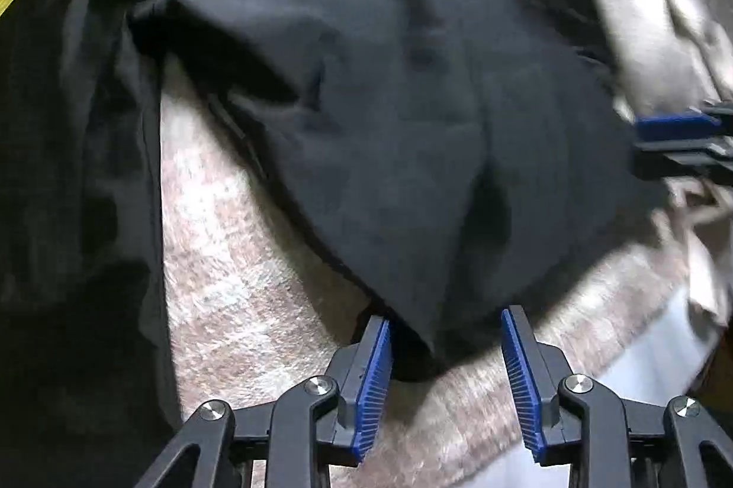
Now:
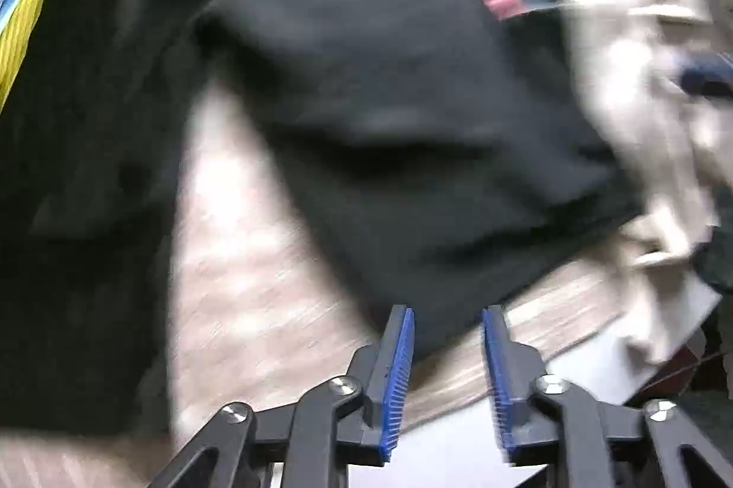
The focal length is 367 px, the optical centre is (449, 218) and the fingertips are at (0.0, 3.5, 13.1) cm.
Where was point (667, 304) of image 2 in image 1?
[720, 259]
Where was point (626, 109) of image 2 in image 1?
[660, 51]
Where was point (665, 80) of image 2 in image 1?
[684, 19]
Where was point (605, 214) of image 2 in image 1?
[644, 186]
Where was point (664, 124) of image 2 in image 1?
[695, 66]
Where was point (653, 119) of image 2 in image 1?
[686, 61]
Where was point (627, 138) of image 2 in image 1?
[668, 84]
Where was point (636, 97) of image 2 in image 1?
[666, 38]
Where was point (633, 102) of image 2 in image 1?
[665, 43]
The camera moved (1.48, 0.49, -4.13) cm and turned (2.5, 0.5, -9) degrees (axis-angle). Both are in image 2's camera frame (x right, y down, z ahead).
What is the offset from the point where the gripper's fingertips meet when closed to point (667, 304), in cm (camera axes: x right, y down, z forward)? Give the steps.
Match in image 1: (720, 259)
Lens distortion: too large to triangulate
Depth ≈ 27.0 cm
Right of the camera ≈ 18.8 cm
Down from the camera ≈ 7.4 cm
From the fingertips = (right, down, depth) - fingertips = (18.8, 7.4, 27.0) - (0.0, 3.5, 13.1) = (18.8, 3.9, 13.9) cm
Between the fingers? no
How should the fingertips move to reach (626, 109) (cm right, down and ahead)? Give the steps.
Match in image 1: (660, 51)
Lens distortion: too large to triangulate
Depth ≈ 24.3 cm
Right of the camera ≈ 13.2 cm
Down from the camera ≈ -8.2 cm
From the fingertips = (right, down, depth) - fingertips = (13.2, -8.2, 24.3) - (0.0, 3.5, 13.1) = (13.2, -11.7, 11.2) cm
Between the fingers? no
